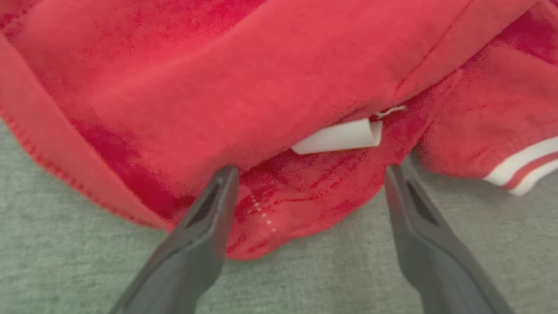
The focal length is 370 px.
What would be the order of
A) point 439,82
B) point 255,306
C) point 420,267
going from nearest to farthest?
1. point 420,267
2. point 255,306
3. point 439,82

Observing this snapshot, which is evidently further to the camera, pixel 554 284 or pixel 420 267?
pixel 554 284

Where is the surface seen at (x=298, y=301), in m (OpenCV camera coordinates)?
(0.006, 0.044, 0.109)

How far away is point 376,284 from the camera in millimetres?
117

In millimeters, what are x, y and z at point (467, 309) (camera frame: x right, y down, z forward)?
(35, 28, 63)

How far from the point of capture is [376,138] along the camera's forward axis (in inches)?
4.67

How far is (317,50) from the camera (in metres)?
0.11

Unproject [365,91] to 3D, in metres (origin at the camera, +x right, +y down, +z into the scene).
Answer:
(0.026, -0.020, 0.109)

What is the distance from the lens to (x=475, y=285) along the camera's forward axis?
0.07m

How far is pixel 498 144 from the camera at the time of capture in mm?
133

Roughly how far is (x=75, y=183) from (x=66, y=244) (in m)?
0.02

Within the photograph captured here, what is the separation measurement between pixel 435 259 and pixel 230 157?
0.205ft

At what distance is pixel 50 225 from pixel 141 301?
0.178ft

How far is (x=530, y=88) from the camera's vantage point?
0.14 metres

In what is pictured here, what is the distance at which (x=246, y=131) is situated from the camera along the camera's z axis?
10.7cm

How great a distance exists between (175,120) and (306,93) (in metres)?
0.04

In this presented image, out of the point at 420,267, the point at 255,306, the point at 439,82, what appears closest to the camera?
the point at 420,267

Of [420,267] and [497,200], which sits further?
[497,200]

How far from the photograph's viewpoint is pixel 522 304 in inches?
4.95

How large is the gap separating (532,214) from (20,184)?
190 mm

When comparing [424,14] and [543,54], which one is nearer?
[424,14]

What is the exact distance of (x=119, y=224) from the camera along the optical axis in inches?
4.33

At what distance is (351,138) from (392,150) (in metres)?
0.02
